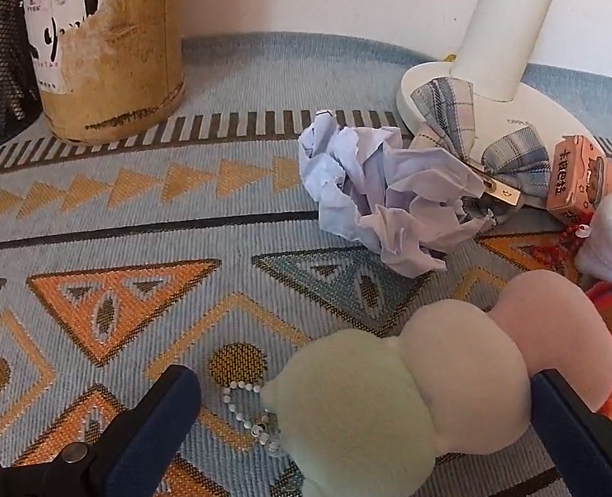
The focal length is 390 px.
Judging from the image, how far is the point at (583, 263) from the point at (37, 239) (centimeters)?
about 26.1 cm
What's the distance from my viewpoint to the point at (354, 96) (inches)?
about 10.1 in
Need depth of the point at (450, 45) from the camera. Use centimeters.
about 29.0 cm
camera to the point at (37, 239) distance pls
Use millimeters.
about 156 mm
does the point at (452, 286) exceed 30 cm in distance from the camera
no
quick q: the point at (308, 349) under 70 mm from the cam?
no
